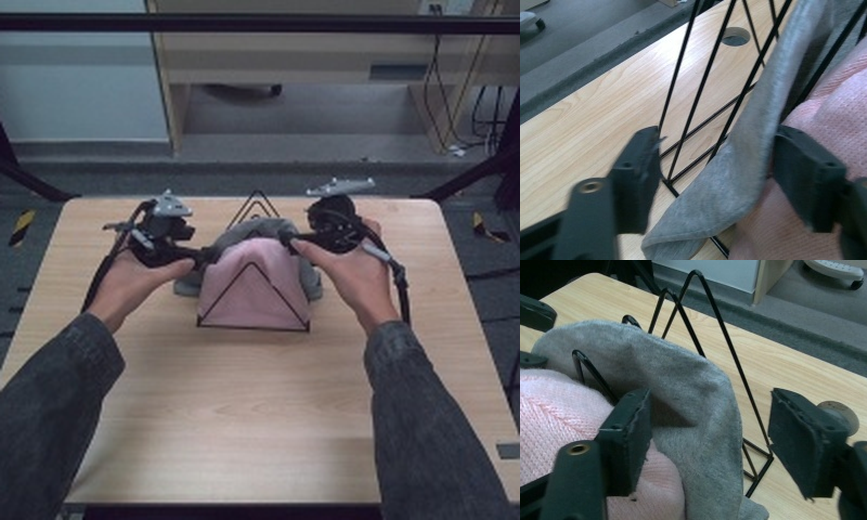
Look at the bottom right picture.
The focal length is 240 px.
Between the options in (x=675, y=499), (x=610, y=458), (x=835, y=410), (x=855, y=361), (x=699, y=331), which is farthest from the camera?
(x=855, y=361)

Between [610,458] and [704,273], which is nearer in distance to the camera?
[610,458]

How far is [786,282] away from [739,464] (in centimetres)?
167.6

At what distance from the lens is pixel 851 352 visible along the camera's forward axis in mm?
1134

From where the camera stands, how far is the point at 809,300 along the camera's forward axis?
1391mm

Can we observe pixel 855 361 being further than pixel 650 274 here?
No

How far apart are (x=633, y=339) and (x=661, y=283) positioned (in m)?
1.648

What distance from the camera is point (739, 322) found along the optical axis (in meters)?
1.305

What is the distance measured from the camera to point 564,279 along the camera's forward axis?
4.656 ft

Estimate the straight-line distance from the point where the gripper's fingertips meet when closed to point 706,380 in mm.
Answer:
16

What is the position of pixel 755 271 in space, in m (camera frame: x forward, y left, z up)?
(1.249, -0.331, 0.630)

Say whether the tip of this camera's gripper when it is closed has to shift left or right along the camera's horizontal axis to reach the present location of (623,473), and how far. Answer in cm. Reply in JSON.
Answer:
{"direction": "left", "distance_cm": 2.6}

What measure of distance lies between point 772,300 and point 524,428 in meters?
1.535

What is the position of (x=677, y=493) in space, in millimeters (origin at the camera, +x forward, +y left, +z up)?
(116, 8, -51)

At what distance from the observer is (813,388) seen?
12.10 inches

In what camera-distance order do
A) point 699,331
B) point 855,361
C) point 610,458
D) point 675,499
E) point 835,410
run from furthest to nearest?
point 855,361, point 699,331, point 835,410, point 675,499, point 610,458

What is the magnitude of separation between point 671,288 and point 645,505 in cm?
162.5

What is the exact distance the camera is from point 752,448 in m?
0.261

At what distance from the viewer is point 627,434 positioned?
0.209ft

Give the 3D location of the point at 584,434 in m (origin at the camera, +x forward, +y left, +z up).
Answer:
(0.083, 0.039, -0.016)

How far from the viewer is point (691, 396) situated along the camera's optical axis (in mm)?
130

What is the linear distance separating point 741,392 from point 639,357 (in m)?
0.206

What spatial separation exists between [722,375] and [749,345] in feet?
0.836

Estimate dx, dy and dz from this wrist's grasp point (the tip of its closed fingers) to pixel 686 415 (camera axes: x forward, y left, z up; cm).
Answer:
(2.3, 1.1, -0.8)

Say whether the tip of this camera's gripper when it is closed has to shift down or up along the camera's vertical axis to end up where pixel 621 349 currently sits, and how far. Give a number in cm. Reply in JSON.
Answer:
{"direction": "up", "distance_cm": 2.8}

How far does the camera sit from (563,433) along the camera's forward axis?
8.0 centimetres
